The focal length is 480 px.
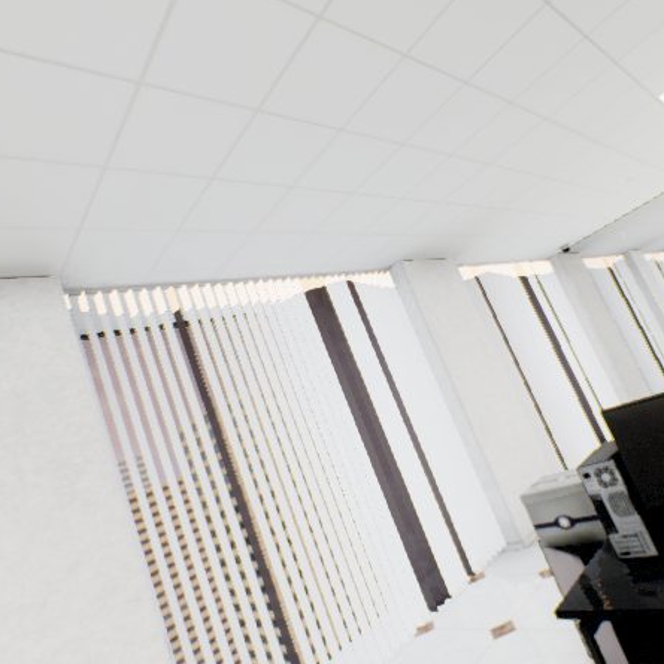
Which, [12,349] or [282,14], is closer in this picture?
[282,14]

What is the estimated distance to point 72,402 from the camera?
2.71 m

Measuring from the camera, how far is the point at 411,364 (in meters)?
4.96

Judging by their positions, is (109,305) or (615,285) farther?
(615,285)

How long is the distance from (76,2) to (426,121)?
1.75 metres

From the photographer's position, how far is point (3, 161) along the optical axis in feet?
6.60

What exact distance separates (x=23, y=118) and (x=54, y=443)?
1540 millimetres

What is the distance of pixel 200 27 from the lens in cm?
171

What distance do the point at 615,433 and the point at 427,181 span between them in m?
2.36

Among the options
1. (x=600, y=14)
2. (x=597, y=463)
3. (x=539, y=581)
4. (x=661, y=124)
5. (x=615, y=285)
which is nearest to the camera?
(x=597, y=463)

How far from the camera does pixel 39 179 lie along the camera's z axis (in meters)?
2.16

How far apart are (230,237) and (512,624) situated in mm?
3148

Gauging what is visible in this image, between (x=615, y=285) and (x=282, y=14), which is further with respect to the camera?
(x=615, y=285)

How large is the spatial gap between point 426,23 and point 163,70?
108 centimetres

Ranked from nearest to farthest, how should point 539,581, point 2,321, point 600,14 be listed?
point 600,14 → point 2,321 → point 539,581

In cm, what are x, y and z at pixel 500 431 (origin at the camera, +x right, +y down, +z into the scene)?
(175, 102, 470)

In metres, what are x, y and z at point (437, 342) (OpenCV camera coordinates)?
(1.09, 0.10, 4.70)

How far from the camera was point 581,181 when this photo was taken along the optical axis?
4.55 meters

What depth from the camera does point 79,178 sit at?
7.31 ft

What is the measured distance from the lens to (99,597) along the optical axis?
2428mm

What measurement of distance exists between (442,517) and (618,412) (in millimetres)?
3808

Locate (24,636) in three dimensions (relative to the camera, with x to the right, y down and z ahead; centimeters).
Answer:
(-129, 130, 224)

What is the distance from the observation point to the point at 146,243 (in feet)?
9.59
